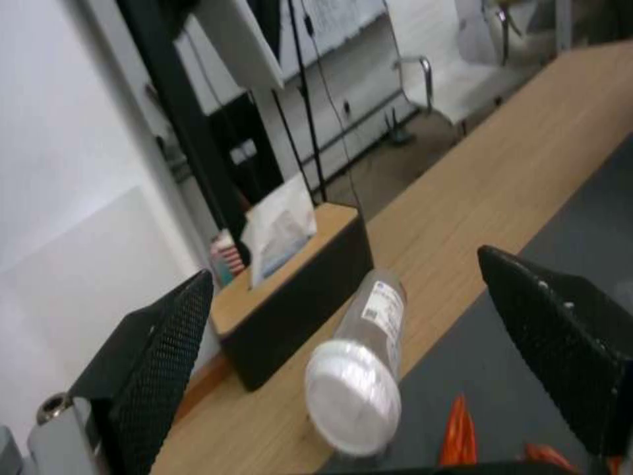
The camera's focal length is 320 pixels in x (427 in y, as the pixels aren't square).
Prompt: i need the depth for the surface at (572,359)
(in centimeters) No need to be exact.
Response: Looks like 8 centimeters.

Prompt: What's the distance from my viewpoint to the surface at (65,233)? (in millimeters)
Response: The camera is 371 millimeters from the surface at (65,233).

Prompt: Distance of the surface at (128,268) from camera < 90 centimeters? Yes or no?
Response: Yes

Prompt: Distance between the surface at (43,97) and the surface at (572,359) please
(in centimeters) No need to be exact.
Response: It's about 46 centimeters.

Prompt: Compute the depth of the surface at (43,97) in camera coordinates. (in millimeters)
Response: It's roughly 337 millimeters from the lens.

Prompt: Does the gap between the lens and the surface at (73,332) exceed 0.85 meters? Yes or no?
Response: No

